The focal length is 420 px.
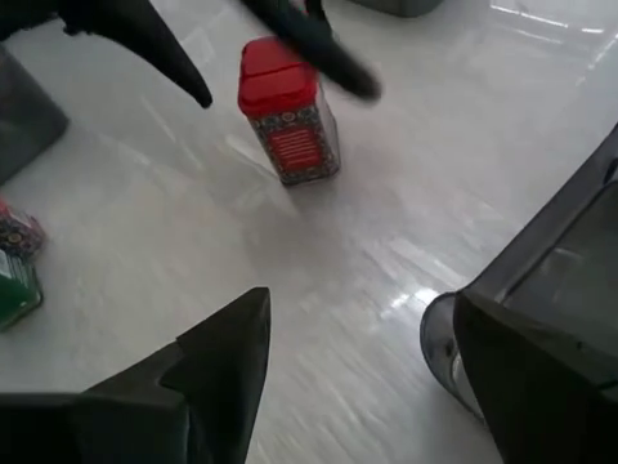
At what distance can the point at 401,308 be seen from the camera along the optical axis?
0.817 feet

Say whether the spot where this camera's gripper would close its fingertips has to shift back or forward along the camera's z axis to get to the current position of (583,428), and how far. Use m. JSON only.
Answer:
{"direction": "back", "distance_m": 0.050}

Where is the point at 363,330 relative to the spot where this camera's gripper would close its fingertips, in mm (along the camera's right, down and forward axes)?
(18, 40, 140)

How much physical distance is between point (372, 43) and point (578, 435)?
1.225 feet

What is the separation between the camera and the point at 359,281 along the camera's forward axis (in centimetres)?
26.4

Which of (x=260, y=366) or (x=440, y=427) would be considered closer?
(x=260, y=366)

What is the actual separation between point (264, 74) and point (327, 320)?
15.3 centimetres

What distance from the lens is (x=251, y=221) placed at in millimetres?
311

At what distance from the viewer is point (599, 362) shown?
0.065m

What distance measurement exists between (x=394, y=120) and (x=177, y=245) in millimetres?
193

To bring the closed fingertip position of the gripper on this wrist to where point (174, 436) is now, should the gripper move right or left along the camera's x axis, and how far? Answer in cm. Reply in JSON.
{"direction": "left", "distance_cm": 3.2}

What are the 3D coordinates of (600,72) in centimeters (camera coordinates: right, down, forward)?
(21.5, -11.7, 29.6)

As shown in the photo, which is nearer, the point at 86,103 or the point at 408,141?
the point at 408,141

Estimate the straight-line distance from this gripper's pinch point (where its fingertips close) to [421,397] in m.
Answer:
0.142

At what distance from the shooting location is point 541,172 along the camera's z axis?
0.883 ft

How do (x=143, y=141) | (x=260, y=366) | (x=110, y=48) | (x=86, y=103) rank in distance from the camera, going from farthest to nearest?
(x=110, y=48), (x=86, y=103), (x=143, y=141), (x=260, y=366)

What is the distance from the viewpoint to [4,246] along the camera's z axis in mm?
327

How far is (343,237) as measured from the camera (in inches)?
11.16

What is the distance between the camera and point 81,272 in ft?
1.078

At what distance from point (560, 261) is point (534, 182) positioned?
5.9 centimetres

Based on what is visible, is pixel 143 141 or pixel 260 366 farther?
pixel 143 141

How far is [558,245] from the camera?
24.0cm

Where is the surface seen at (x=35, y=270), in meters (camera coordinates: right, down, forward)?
(-0.221, 0.031, 0.343)

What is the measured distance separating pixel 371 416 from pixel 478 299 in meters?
0.154

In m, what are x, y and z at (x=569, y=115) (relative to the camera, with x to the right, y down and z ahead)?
(0.184, -0.082, 0.286)

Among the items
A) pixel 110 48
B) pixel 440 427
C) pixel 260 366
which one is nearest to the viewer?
pixel 260 366

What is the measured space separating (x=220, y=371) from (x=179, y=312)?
9.18 inches
